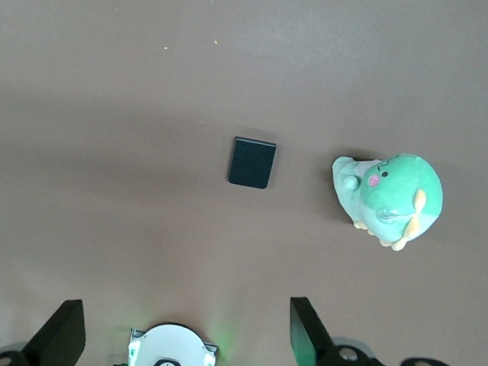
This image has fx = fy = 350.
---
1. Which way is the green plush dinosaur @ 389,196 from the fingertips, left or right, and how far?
25.1 centimeters right
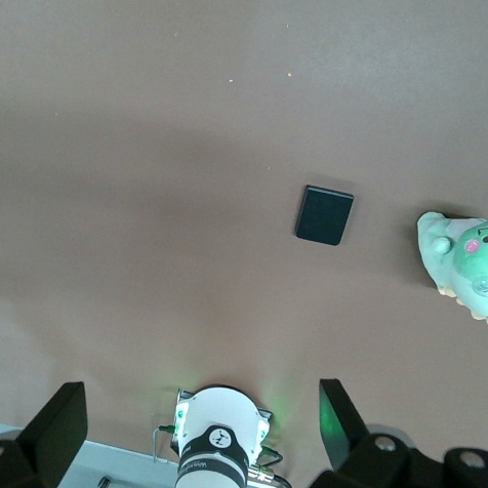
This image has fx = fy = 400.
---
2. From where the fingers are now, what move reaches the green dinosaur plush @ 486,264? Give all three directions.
31.1 centimeters right; 0.1 centimeters up; 28.9 centimeters forward
